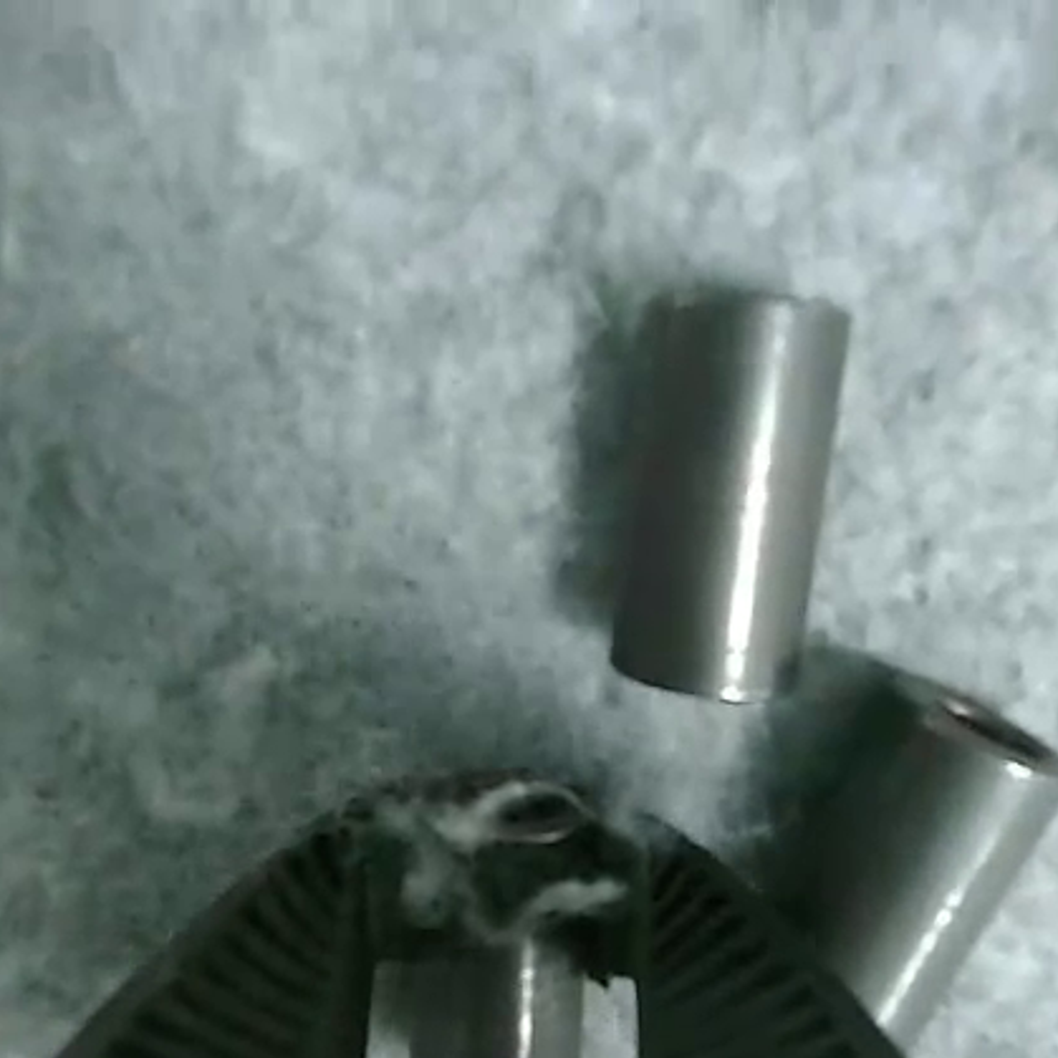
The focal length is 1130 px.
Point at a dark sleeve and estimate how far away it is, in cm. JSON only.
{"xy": [491, 1036], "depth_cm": 10.7}
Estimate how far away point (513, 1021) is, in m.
0.107
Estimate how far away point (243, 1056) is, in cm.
8.7
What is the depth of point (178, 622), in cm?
12.0
